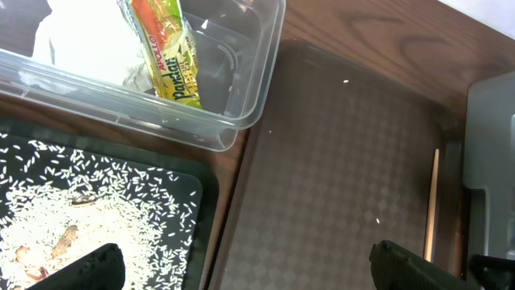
Tell me the sideways distance I'd have to cover to line up with the white tissue paper @ (88, 43).
15.3 cm to the left
Tell me the sideways distance I'd have to cover to line up with the snack wrapper @ (153, 16).
8.4 cm to the left
By how much should the gripper move forward to bring its tips level with the white tissue paper @ (88, 43)?
~22.1 cm
